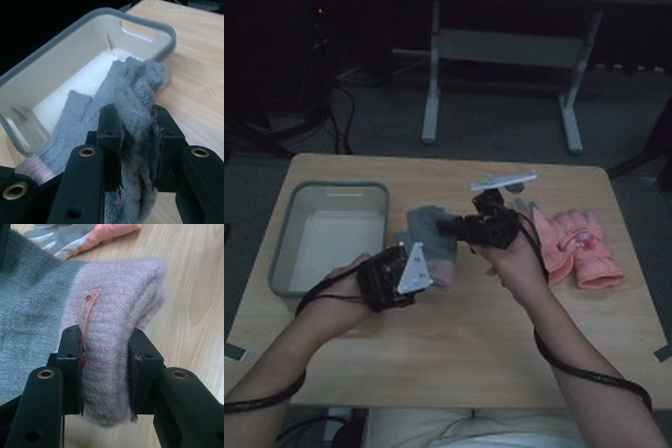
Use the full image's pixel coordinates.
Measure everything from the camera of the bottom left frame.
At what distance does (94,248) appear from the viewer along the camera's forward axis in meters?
0.34

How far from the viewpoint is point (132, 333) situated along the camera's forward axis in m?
0.10

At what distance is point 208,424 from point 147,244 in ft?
0.97

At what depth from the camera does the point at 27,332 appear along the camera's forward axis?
0.396ft

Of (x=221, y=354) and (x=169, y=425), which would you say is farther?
(x=221, y=354)

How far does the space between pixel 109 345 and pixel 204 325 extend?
183 millimetres

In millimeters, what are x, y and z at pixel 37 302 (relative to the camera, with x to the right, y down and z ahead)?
(-47, -21, 122)

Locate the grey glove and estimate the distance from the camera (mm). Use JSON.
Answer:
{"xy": [6, 317], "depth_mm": 114}

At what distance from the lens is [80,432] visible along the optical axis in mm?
233

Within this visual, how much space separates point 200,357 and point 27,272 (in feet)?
0.62

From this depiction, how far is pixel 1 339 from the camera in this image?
0.374ft

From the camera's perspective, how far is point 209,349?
0.23 m

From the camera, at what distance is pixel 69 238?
318 millimetres

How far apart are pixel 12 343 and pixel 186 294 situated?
0.21 m

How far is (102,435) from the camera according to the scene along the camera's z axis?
225mm

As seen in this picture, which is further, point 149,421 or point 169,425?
point 149,421

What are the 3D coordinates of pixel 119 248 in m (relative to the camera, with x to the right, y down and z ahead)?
(0.011, -0.136, 0.320)

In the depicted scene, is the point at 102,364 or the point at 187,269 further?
the point at 187,269
